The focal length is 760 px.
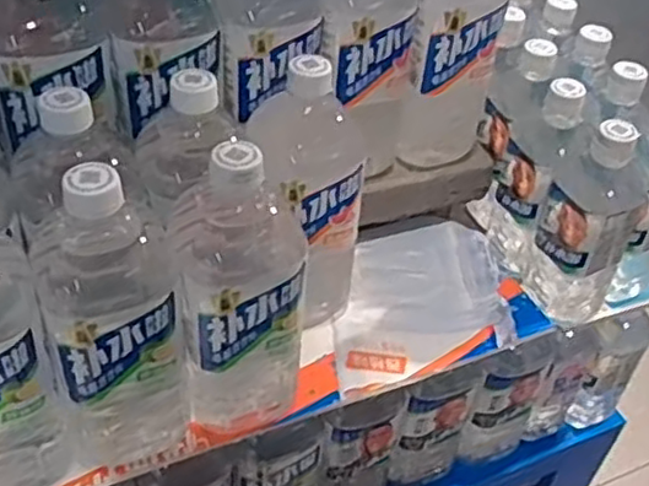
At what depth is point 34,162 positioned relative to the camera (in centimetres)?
48.2

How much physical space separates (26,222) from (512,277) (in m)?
0.44

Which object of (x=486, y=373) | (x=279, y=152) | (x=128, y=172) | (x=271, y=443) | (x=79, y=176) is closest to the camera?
(x=79, y=176)

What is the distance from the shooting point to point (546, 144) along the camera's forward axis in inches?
25.73

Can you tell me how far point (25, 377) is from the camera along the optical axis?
43.5 centimetres

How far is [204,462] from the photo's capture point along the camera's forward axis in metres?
0.61

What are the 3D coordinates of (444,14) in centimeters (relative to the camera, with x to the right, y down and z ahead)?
(9.5, -18.1, 60.3)

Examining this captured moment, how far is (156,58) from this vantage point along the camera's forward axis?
1.728 feet

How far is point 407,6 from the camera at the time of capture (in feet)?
1.97

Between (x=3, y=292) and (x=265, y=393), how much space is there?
22.0 cm

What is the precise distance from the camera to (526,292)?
27.41 inches

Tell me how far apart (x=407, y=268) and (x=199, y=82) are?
28.9cm

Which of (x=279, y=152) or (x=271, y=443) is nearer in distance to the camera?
(x=279, y=152)

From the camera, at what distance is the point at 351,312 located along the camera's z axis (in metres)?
0.66

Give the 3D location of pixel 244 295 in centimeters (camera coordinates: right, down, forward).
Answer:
(-4.8, 3.1, 45.7)

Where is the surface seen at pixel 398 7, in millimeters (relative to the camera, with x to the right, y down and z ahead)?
(58, -186, 604)

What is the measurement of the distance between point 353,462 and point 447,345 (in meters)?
0.15

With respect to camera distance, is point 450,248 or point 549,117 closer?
point 549,117

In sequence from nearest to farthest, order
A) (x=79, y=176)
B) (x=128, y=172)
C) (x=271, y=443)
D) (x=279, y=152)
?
(x=79, y=176) < (x=128, y=172) < (x=279, y=152) < (x=271, y=443)

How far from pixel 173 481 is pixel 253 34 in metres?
0.35

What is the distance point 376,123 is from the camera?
2.162ft

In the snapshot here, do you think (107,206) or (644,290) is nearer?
(107,206)

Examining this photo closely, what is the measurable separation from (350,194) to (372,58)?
12.1cm
